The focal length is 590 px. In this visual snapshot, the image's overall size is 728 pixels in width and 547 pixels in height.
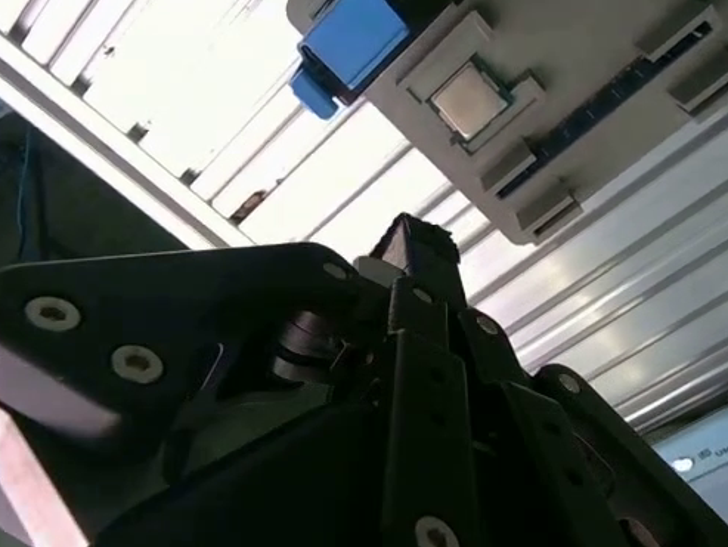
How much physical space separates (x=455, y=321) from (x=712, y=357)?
0.400 meters

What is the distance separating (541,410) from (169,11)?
31.7cm

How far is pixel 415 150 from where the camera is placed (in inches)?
14.29

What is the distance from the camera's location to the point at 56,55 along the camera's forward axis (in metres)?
0.346

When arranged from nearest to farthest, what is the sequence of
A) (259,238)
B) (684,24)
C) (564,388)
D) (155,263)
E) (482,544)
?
1. (482,544)
2. (155,263)
3. (564,388)
4. (684,24)
5. (259,238)

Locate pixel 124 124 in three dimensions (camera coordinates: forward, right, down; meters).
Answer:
(0.364, -0.147, -0.091)

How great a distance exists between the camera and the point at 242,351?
0.347ft

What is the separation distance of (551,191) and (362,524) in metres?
0.321

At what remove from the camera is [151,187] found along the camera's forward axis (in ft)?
1.276

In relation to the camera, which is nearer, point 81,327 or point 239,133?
point 81,327

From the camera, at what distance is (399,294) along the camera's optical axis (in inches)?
4.79

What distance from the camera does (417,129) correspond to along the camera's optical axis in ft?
1.142

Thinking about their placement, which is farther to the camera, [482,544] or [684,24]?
[684,24]

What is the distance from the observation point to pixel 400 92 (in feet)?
1.075

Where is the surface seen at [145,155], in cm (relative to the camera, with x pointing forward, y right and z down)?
(37.6, -13.8, -7.4)

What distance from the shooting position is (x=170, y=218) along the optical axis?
1.299ft

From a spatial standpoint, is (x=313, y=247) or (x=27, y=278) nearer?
(x=27, y=278)

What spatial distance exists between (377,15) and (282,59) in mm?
177

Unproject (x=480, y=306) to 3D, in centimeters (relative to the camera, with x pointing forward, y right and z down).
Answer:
(42.5, 8.5, 2.4)

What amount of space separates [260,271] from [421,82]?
24.7cm

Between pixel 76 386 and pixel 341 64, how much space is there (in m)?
0.140

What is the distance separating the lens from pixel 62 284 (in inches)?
3.34

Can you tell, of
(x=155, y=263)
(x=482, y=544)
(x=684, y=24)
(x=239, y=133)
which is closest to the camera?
(x=482, y=544)
